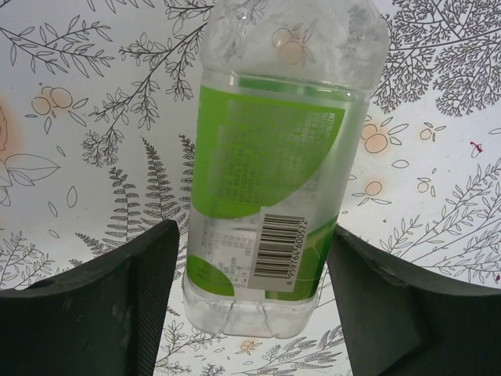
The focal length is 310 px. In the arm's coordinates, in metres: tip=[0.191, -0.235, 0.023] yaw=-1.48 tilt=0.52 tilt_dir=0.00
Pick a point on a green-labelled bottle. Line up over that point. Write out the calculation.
Green-labelled bottle: at (266, 196)
Spot straight below the gripper: (250, 227)
Gap right in the image ≈ 0.003 m
Gap up in the image ≈ 0.034 m
Image right, in the arm's axes = (cos(yaw), sin(yaw)) = (cos(-1.48), sin(-1.48)) = (0.091, -0.996)
Image up, in the arm's axes = (-sin(yaw), cos(yaw)) = (0.996, 0.091)
Move = gap right × image right + gap up × image up = 0.003 × (0.091, -0.996) + 0.034 × (0.996, 0.091) = (0.034, 0.000) m
New position = tip + move = (0.191, -0.235) + (0.034, 0.000) = (0.225, -0.235) m
Length of the move = √(0.034² + 0.000²) = 0.034 m
Lined up to begin with (within 0.02 m)? 0.034 ≥ 0.02, so no
